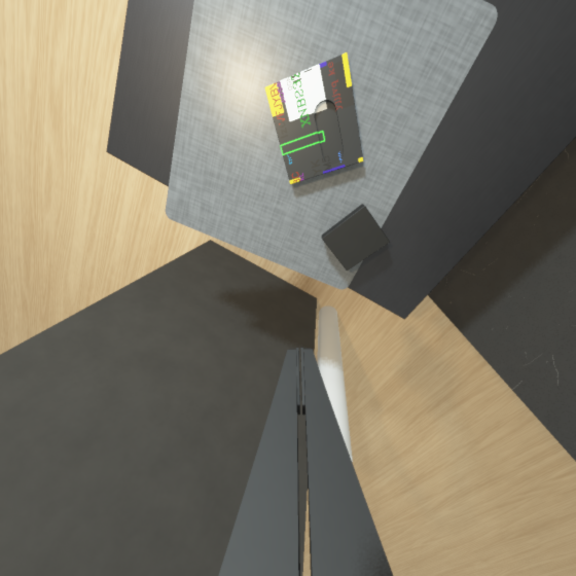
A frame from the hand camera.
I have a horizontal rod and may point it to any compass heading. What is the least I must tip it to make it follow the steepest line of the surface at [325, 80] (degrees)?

0 degrees

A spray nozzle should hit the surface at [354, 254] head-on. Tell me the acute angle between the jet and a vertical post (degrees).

0 degrees

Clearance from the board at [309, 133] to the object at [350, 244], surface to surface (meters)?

0.05 m

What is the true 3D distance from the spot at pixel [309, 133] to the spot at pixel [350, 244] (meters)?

0.15 m

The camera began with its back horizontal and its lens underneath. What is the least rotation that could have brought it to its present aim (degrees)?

26 degrees

